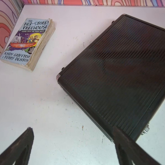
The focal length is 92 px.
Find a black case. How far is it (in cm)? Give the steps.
Location: (132, 71)
Endpoints: (100, 35), (162, 101)
Size in the image = sqrt((162 - 100)**2 + (101 - 35)**2) = 91 px
Actual size ~ 21.0 cm
Distance = focal length * actual size / size in the image = 92 * 21.0 / 91 = 21.2 cm
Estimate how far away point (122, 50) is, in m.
0.25
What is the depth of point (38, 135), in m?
0.25
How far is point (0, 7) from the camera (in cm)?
39.2
